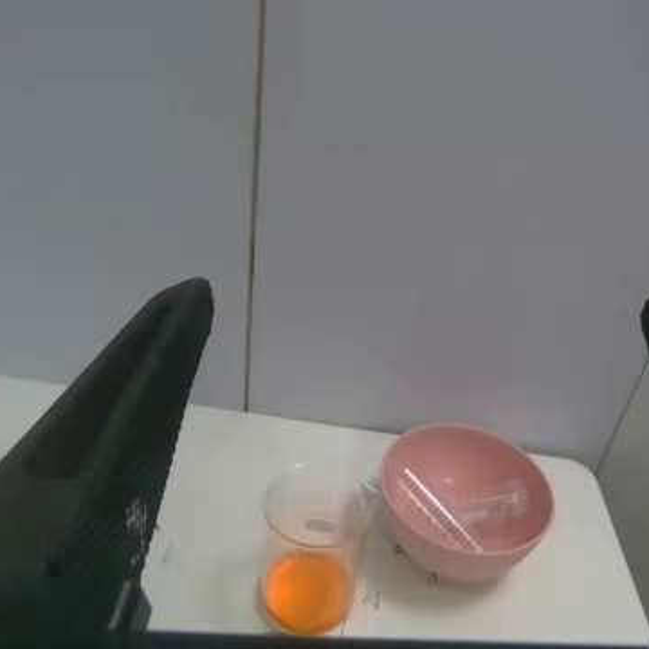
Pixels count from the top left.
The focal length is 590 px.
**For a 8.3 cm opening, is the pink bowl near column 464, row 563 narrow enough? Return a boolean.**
False

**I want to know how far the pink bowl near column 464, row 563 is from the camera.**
Roughly 0.45 m

